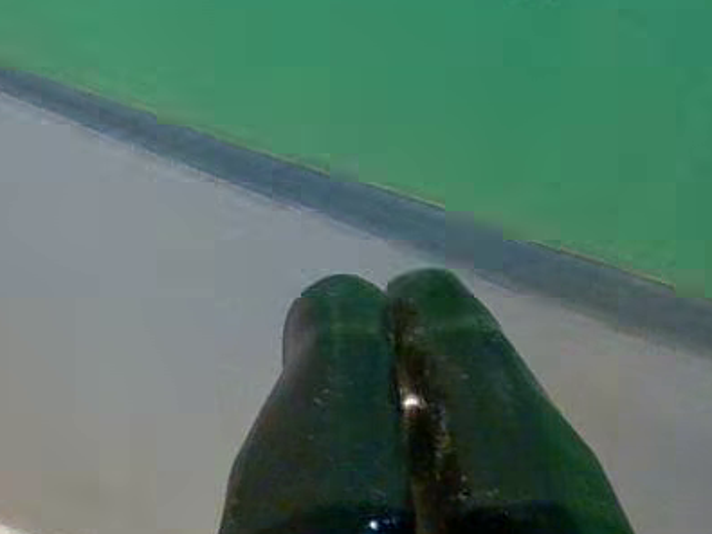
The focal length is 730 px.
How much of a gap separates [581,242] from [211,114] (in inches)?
5.97

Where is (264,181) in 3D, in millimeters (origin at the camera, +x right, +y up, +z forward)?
(-39, 36, 309)

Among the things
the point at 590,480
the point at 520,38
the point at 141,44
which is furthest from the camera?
the point at 141,44

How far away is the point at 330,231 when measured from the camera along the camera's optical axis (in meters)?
0.32

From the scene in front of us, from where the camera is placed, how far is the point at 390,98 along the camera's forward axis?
0.844 feet

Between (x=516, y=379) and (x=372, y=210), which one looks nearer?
(x=516, y=379)

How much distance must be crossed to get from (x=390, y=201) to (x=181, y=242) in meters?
0.12

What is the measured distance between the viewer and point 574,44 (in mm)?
226

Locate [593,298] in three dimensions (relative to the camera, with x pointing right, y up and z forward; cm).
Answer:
(9.4, -1.2, 29.1)

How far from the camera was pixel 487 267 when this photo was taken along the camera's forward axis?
11.80 inches

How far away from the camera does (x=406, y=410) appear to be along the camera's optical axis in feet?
0.24

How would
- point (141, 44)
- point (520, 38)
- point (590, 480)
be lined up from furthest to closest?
point (141, 44) → point (520, 38) → point (590, 480)

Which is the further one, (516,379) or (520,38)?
(520,38)

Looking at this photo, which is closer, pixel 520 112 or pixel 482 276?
pixel 520 112

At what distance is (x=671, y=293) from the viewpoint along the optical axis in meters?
0.28

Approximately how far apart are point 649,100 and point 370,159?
10.0cm

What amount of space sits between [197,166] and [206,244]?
0.05 meters

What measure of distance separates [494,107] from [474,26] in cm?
2.9

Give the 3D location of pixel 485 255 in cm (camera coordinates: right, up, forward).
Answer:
(5.2, 0.5, 29.4)

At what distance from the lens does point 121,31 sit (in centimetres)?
27.8

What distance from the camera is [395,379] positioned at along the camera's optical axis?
7.5 cm

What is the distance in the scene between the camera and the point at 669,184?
0.25 m

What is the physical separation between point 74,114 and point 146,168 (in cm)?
3.9
